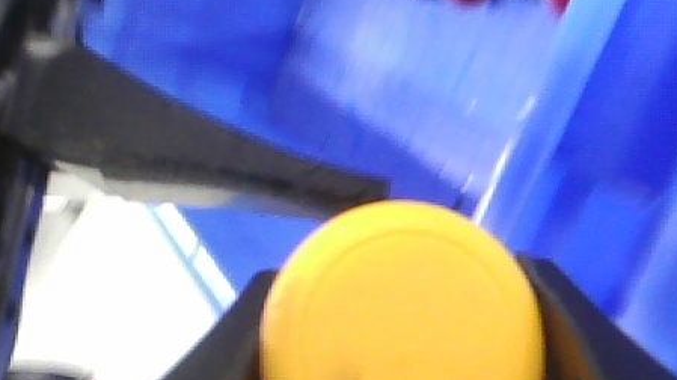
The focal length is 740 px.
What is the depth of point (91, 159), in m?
0.135
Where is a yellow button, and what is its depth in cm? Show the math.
Pixel: (403, 326)
Endpoints: (261, 349), (542, 349)
Size in the image = 542 - 261 = 281 px
Actual size ≈ 3.5 cm
Depth = focal length · actual size / size in the image = 740 · 3.5 / 281 = 9.2 cm
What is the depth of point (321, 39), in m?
0.578
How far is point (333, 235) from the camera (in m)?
0.098
